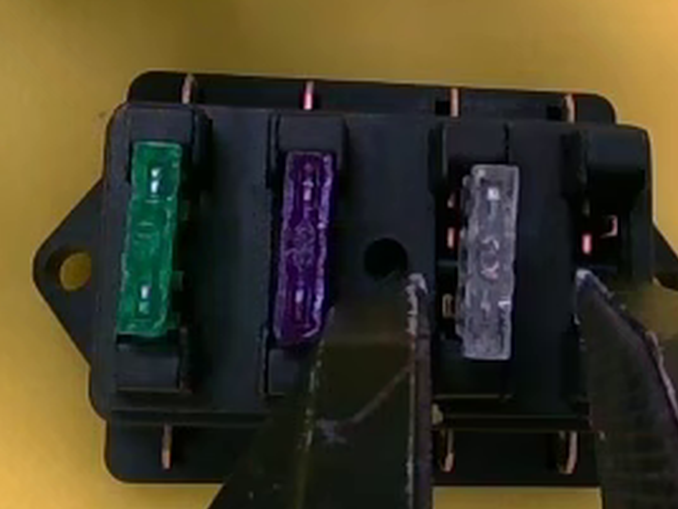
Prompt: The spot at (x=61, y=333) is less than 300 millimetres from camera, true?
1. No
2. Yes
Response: 2

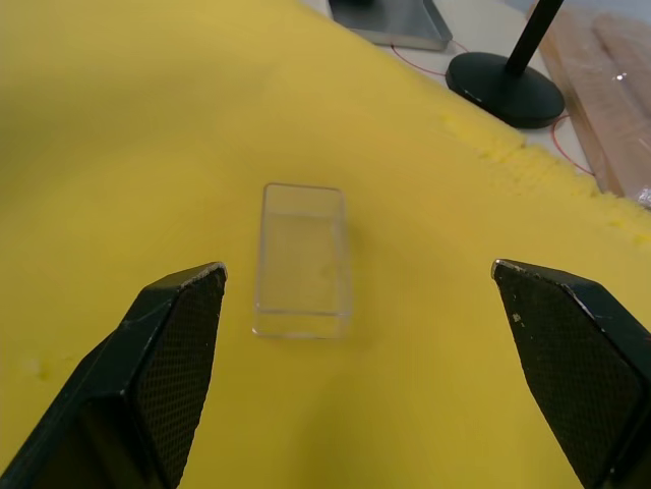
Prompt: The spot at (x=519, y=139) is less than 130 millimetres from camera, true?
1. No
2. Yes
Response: 1

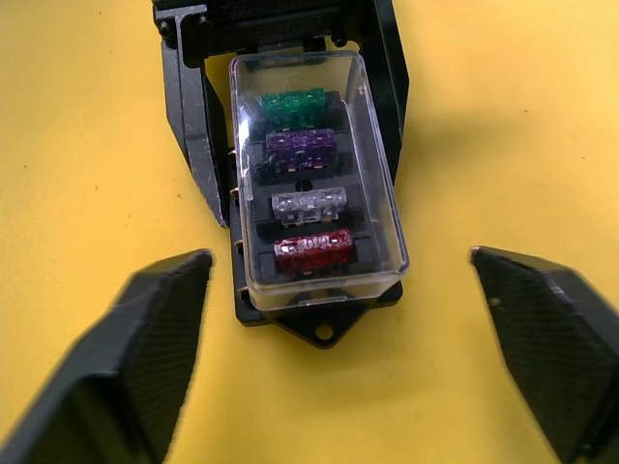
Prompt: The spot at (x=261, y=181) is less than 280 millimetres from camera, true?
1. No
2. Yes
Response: 2

